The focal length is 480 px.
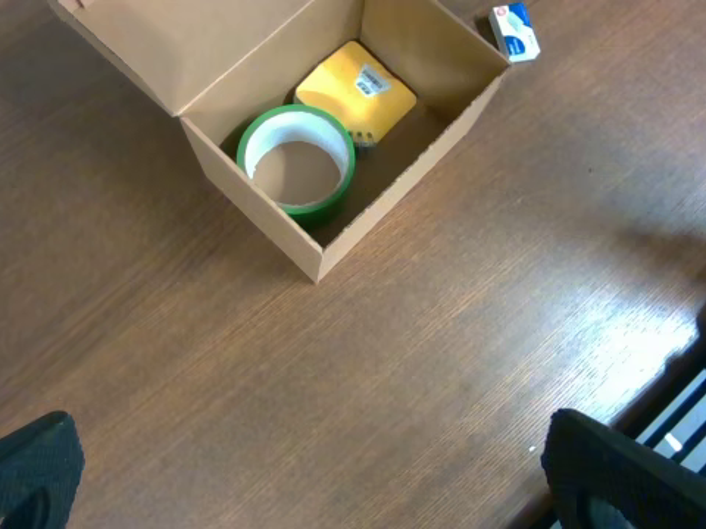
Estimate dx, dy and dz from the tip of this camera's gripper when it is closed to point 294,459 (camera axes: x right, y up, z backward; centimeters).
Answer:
(-3.7, -11.5, -26.7)

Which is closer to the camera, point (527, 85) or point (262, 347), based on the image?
point (262, 347)

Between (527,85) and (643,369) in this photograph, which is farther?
(527,85)

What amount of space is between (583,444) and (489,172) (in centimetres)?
37.0

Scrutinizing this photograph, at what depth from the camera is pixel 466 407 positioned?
38.4 cm

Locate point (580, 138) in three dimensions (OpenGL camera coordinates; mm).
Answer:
(204, 114, -445)

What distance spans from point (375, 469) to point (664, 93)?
1.409 ft

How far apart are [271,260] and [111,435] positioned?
0.183 metres

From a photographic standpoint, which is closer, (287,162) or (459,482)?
(459,482)

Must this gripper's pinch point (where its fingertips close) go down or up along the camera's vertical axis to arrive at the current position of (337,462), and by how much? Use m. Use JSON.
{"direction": "down", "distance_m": 0.118}

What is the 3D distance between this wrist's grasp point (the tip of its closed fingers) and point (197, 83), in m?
0.284

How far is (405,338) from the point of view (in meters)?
0.391

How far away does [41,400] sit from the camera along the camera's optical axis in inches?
13.83

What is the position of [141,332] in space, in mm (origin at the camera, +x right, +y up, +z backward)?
(-169, -55, -370)

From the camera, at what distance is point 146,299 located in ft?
1.232

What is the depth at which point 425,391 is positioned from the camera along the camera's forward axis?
1.257 ft

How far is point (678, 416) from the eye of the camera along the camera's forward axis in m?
0.384

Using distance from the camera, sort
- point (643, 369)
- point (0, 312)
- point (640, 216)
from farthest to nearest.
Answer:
point (640, 216) → point (643, 369) → point (0, 312)

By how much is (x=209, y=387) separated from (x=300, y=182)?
0.605ft

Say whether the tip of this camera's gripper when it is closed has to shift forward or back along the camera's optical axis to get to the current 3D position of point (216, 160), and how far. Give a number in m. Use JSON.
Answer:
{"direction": "forward", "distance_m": 0.223}

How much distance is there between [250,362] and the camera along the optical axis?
37.4 centimetres

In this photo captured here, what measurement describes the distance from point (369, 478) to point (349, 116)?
11.45 inches

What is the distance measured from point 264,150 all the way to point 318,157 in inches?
1.87

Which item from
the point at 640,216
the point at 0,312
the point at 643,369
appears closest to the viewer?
the point at 0,312

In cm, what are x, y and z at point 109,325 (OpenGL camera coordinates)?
(-19.5, -4.9, -36.8)

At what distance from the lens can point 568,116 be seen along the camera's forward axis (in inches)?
17.65

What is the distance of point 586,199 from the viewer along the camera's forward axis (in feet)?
1.420
